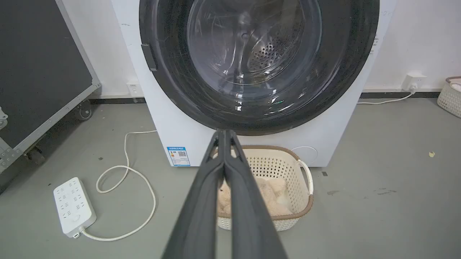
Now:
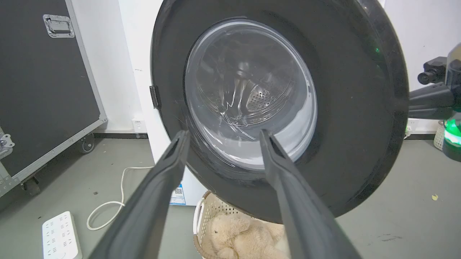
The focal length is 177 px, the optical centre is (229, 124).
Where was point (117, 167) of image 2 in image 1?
[119, 132]
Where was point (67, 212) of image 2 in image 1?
[76, 178]
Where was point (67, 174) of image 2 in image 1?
[69, 142]
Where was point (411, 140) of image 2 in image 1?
[415, 98]
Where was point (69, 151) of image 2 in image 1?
[67, 119]
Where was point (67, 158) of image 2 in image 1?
[67, 126]
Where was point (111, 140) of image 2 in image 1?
[108, 106]
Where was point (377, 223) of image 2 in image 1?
[373, 178]
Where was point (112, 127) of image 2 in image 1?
[107, 92]
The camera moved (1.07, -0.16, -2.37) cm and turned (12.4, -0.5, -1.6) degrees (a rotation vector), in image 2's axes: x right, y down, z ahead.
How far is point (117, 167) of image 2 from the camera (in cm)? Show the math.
Match in image 1: (119, 132)
Lens distortion: small
Corrected for the turn = (119, 132) rotated by (-12.4, 0.5, 1.6) degrees = (117, 168)
Disparity in y = 168 - 167 = 1 px, too small to triangulate
Depth by eye: about 95.5 cm
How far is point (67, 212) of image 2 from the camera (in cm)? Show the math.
Match in image 1: (76, 178)
Lens distortion: too large to triangulate
Depth by eye: about 66.6 cm
